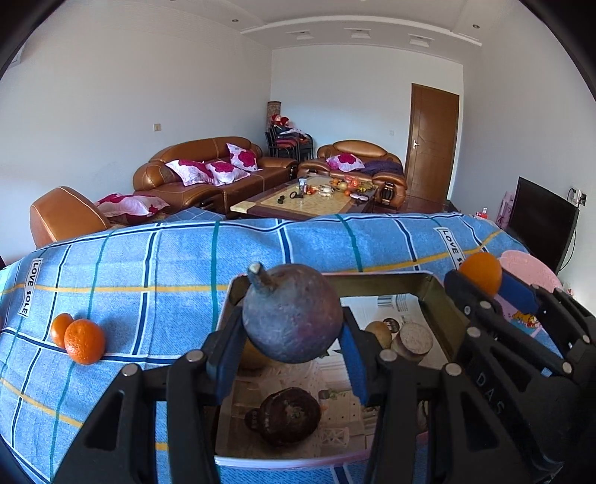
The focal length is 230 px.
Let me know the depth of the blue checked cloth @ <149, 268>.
Somewhere near 21.3 centimeters.
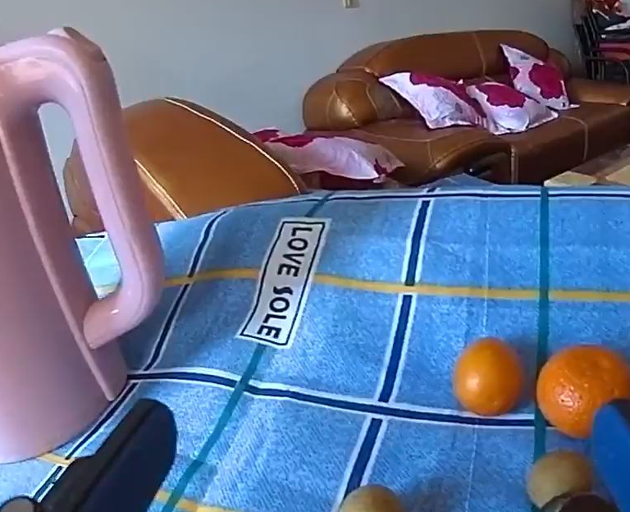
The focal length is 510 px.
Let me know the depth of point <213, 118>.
Somewhere near 110.9 centimeters.
